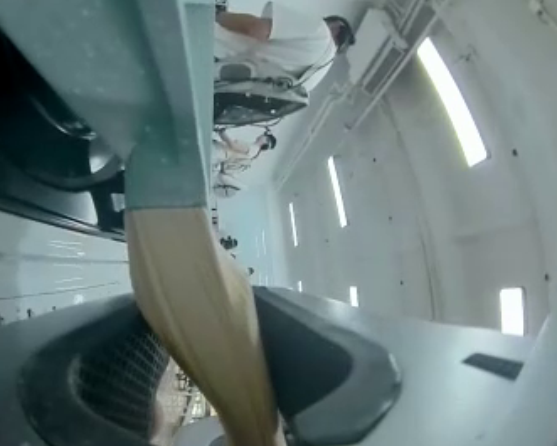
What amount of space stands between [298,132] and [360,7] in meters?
2.91

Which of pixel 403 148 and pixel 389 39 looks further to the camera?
pixel 403 148

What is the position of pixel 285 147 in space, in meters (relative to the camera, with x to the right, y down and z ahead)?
(0.200, -1.729, 5.804)

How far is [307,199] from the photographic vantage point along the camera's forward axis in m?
6.88

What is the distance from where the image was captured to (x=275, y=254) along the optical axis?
22.182 ft

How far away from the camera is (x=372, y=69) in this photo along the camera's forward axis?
9.255ft

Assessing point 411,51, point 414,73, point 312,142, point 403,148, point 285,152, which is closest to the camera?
point 411,51

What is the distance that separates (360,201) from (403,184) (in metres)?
1.19

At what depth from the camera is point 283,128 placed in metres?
5.03

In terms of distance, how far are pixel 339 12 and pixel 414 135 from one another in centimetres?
179.9

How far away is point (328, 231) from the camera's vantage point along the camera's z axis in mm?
6268

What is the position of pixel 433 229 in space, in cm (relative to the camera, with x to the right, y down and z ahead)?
(188.8, 13.5, 310.7)

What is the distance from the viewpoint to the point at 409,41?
7.948 feet

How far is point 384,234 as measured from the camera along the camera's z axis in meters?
4.33

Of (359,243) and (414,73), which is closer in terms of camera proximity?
(414,73)

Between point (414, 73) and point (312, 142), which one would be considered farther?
point (312, 142)

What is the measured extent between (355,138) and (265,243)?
3.42 meters

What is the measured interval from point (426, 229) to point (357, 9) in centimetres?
281.8

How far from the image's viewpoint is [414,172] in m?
3.28

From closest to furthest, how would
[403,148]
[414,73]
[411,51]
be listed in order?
1. [411,51]
2. [414,73]
3. [403,148]

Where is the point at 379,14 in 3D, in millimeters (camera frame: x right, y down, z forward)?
(1356, -2315, 2420)

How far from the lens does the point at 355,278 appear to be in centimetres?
524.3

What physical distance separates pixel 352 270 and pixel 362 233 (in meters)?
0.84
